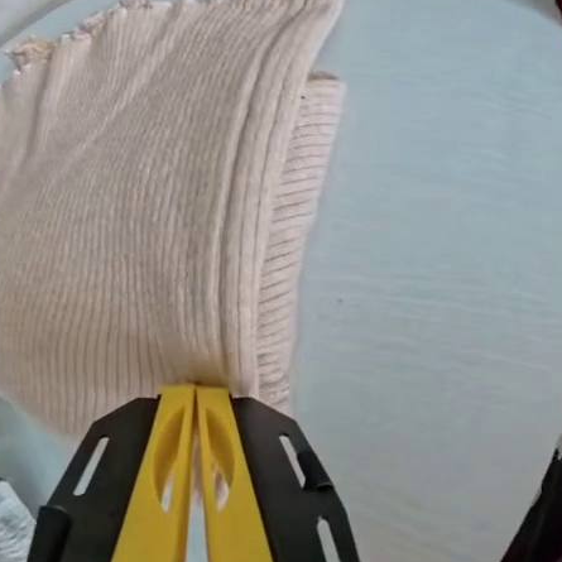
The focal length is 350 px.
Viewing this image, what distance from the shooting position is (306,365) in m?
0.166

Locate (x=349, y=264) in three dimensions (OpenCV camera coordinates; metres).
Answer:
(0.031, -0.008, 0.167)

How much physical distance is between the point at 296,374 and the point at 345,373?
24 mm

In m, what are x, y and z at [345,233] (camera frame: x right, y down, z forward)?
(0.030, -0.023, 0.170)

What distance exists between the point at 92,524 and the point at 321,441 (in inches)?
4.87

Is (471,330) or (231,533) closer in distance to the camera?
(231,533)

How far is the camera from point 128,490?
0.064 metres

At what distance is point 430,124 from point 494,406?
0.423 feet

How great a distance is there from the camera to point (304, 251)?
174 mm

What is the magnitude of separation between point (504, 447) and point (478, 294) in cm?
6.7

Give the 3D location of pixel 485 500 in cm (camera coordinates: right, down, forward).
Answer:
(10.1, 9.0, 13.1)

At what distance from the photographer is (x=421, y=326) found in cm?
15.4

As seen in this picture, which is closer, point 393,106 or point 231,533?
point 231,533

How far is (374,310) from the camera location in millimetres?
161

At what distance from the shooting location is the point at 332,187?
0.175 metres

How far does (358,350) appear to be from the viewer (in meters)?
0.160

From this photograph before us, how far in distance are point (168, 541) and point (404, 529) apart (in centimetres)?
13.6

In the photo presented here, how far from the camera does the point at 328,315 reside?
167 millimetres

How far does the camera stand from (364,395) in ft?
0.513

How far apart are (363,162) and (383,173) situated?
0.011 meters
